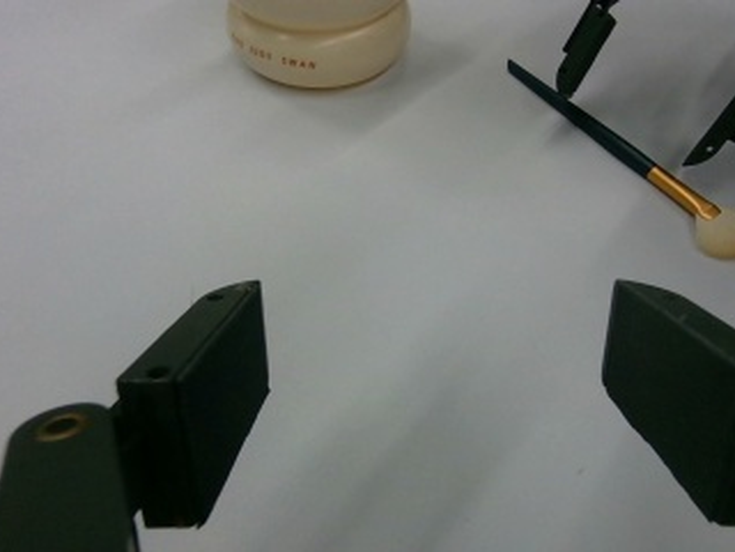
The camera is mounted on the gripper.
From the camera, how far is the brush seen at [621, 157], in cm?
Around 24 centimetres.

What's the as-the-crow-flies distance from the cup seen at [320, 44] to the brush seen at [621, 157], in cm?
It's about 16 centimetres.

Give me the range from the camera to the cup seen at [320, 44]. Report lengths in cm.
Maybe 25 centimetres.

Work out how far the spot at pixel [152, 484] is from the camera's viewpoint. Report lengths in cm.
7 centimetres or so.

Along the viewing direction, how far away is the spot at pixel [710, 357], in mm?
That's 70 millimetres.

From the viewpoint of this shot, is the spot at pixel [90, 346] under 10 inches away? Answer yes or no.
yes

